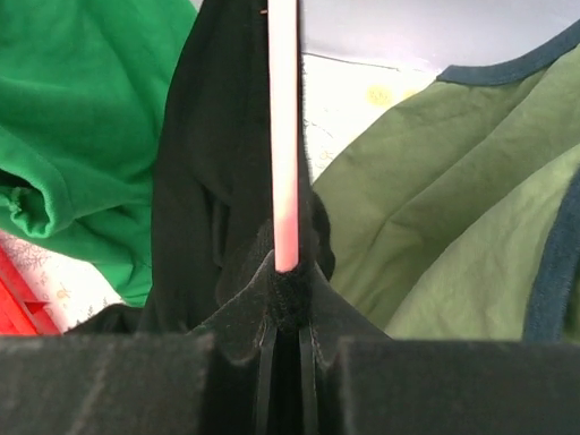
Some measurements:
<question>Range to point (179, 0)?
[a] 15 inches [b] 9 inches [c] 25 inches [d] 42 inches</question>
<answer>[a] 15 inches</answer>
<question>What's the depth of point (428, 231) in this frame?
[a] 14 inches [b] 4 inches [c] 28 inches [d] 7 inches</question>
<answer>[a] 14 inches</answer>
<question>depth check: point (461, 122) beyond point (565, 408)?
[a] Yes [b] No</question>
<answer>[a] Yes</answer>
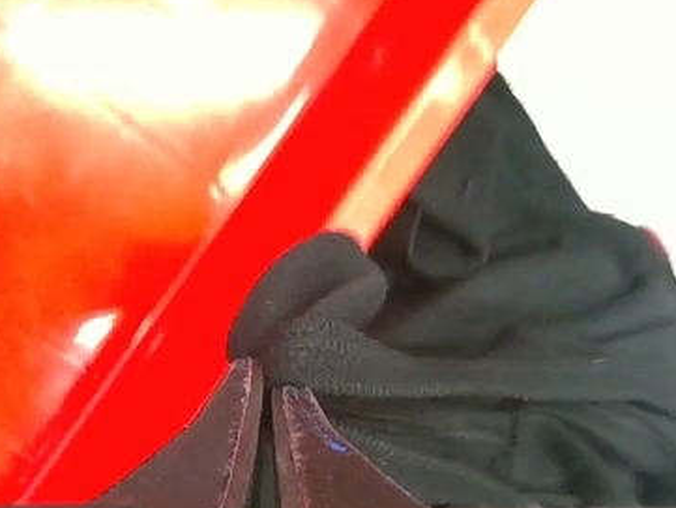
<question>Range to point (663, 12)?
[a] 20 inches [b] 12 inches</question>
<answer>[b] 12 inches</answer>
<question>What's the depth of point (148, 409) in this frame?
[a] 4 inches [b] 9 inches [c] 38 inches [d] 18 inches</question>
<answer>[b] 9 inches</answer>
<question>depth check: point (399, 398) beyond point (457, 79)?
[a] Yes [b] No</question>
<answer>[a] Yes</answer>
